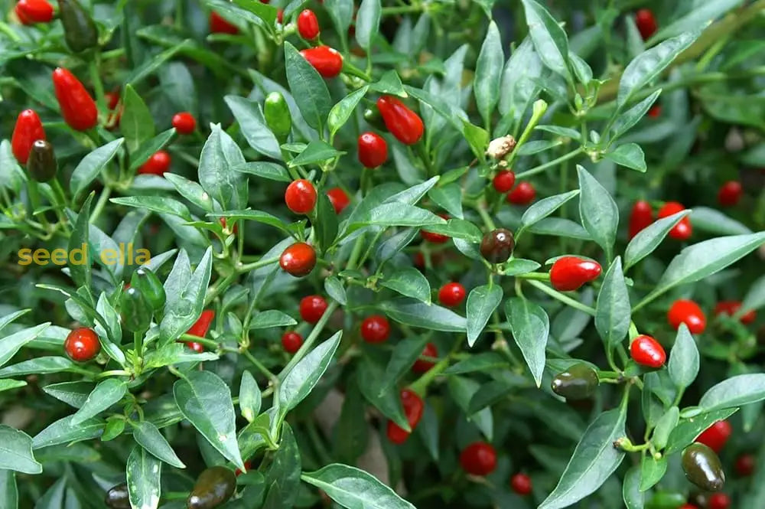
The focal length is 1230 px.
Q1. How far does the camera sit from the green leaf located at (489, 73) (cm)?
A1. 41.9 centimetres

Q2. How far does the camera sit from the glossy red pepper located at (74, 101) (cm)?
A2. 41.6 centimetres

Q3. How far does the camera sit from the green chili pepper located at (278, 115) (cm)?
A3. 37.7 centimetres

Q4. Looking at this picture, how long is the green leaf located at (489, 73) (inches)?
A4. 1.4 inches

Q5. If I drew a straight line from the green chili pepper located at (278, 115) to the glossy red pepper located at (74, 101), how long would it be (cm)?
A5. 8.3 centimetres

